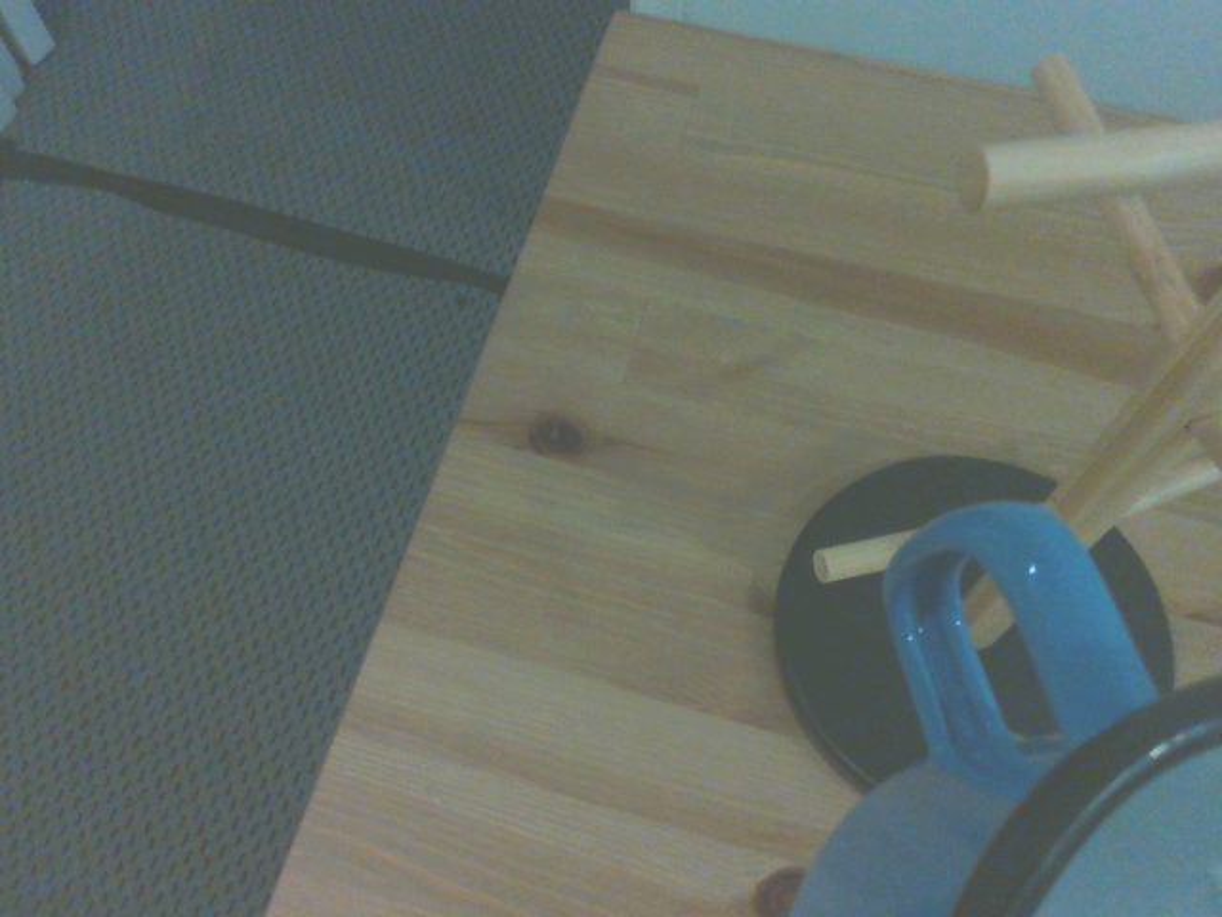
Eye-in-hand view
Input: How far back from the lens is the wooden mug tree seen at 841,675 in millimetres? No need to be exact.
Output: 460mm
